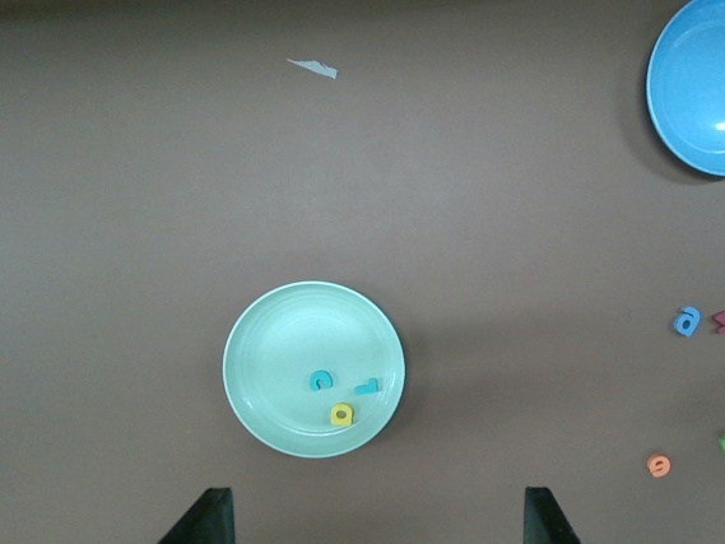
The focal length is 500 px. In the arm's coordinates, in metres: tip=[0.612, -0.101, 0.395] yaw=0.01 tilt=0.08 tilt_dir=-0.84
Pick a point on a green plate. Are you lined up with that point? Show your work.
Green plate: pixel (312, 349)
Where the gripper would land: (384, 318)
Error right in the picture: about -0.082 m
Error up in the picture: about -0.036 m
Picture right, in the arm's axes = (cos(yaw), sin(yaw)) = (cos(0.01), sin(0.01)) = (1.000, 0.010)
Picture up, in the arm's axes = (-sin(yaw), cos(yaw)) = (-0.010, 1.000)
Move = error right * picture right + error up * picture up = -0.082 * (1.000, 0.010) + (-0.036) * (-0.010, 1.000) = (-0.082, -0.037) m
Goal = tip + move = (0.612, -0.101) + (-0.082, -0.037) = (0.530, -0.138) m
Distance to move = sqrt((-0.082)^2 + (-0.037)^2) = 0.090 m
Lined up (within 0.02 m)? 0.090 >= 0.02, so no
